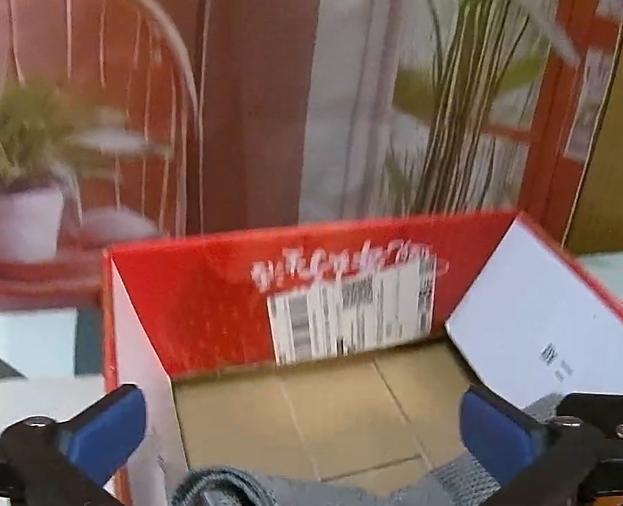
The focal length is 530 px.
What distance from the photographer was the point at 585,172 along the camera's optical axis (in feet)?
2.088

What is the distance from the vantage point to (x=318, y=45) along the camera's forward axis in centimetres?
47.8

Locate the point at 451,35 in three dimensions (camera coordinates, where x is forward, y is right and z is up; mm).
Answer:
(498, 143, 221)

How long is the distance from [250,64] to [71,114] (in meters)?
0.177

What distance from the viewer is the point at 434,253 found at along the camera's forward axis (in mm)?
385

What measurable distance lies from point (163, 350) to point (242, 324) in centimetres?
5.7

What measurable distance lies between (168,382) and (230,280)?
85 millimetres

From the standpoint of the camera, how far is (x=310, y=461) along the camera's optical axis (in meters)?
0.325

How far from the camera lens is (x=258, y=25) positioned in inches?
17.90

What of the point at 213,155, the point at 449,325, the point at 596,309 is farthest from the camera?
the point at 213,155

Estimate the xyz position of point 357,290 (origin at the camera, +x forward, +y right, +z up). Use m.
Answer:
(0.377, 0.032, -0.027)

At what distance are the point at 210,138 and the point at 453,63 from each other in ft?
0.855

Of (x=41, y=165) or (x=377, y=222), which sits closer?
(x=377, y=222)

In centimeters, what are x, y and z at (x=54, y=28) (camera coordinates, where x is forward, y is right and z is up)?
(40.8, -22.8, 20.2)

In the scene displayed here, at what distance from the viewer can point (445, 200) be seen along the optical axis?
0.613 m

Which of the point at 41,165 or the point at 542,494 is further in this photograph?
the point at 41,165

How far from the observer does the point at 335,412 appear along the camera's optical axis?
0.362 metres

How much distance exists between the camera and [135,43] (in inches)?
17.21

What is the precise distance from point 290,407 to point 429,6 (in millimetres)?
391

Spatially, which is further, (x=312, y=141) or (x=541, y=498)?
(x=312, y=141)

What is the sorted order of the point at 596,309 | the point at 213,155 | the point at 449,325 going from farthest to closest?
the point at 213,155 > the point at 449,325 > the point at 596,309

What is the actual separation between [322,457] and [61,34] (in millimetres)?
411

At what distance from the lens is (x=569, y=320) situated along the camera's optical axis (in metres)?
0.328
